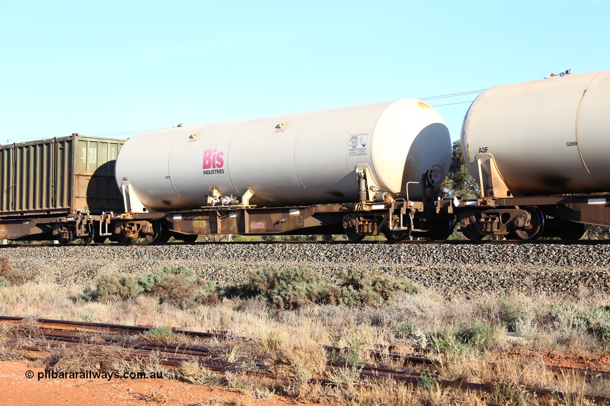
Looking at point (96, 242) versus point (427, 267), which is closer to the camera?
point (427, 267)

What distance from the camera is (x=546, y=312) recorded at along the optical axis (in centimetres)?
870

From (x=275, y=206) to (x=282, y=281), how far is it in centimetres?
702

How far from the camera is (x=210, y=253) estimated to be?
53.7 ft

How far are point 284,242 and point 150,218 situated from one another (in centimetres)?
564

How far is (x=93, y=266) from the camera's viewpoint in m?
16.6

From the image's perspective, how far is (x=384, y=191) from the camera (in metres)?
15.8

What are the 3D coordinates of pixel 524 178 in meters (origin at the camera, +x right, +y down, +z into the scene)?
(5.10, -0.58, 14.09)

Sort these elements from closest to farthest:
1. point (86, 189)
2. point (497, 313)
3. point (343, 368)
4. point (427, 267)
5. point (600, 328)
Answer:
point (343, 368), point (600, 328), point (497, 313), point (427, 267), point (86, 189)

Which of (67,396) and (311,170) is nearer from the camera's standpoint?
(67,396)

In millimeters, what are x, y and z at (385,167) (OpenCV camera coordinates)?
(2058, -916, 15531)

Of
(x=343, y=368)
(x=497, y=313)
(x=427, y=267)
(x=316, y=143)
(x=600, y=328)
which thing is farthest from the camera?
(x=316, y=143)

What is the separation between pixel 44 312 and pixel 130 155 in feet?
31.1

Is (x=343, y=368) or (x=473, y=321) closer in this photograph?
(x=343, y=368)

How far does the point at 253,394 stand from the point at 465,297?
19.5 feet

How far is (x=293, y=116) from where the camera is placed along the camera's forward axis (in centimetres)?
1762

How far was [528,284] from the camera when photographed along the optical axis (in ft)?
35.0

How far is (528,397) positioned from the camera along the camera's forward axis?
5.03 m

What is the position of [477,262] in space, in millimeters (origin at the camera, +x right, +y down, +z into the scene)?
(3513, 1221, 12320)

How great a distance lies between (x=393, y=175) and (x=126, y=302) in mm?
7380

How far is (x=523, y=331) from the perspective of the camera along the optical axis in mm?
7633

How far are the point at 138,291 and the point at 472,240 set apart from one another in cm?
796

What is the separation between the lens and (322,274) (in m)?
12.8
